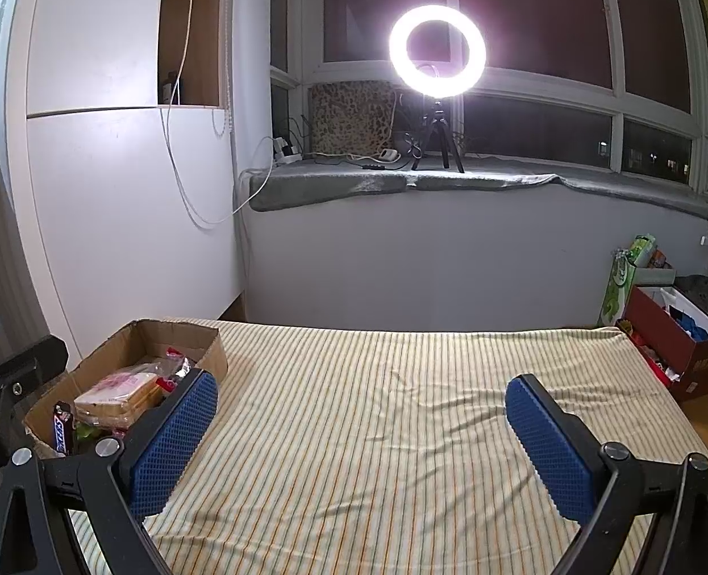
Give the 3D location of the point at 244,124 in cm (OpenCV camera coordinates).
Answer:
(-31.0, -45.5, 87.2)

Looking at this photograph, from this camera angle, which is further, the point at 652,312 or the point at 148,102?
the point at 652,312

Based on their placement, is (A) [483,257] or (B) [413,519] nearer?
(B) [413,519]

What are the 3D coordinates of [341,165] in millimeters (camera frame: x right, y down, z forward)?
(-40, -374, 1033)

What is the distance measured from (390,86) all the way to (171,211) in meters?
1.114

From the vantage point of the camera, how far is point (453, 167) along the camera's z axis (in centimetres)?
94.6

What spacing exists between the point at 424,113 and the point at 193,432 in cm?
150.1

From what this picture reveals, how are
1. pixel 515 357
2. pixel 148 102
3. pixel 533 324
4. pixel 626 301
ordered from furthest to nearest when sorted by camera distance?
pixel 533 324, pixel 626 301, pixel 148 102, pixel 515 357

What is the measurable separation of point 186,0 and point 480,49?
0.812 meters

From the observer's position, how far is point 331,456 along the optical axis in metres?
0.315

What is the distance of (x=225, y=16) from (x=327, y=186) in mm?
566

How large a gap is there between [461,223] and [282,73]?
91.3 cm

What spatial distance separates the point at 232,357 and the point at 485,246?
0.676 m

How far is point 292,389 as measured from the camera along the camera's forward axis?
41.0cm

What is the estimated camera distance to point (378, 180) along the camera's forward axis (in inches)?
32.57

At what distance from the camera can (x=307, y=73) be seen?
134.9 cm

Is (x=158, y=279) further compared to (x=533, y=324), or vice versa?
(x=533, y=324)

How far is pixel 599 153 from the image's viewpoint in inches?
52.58

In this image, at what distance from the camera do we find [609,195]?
0.748 meters

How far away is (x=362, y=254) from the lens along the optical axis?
91.1 centimetres

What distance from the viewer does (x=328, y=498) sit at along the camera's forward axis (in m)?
0.269

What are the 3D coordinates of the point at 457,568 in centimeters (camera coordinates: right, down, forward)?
(7.8, 21.7, 19.5)

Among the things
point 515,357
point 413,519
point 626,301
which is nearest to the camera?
point 413,519
